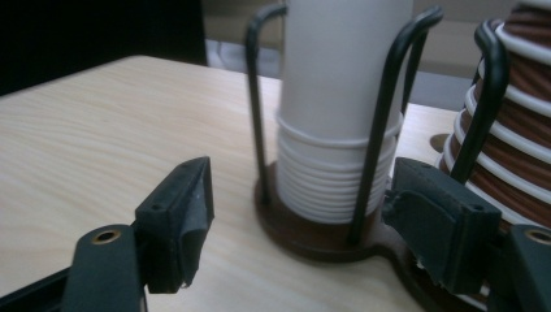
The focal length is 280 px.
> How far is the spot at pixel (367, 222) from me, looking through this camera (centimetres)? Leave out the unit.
18.1
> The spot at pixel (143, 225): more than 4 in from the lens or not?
no
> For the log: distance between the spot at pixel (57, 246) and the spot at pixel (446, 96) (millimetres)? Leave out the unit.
1879
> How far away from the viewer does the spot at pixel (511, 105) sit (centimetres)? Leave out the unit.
9.5
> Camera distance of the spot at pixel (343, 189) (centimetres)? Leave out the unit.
16.3
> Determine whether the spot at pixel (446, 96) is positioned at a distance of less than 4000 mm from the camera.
yes
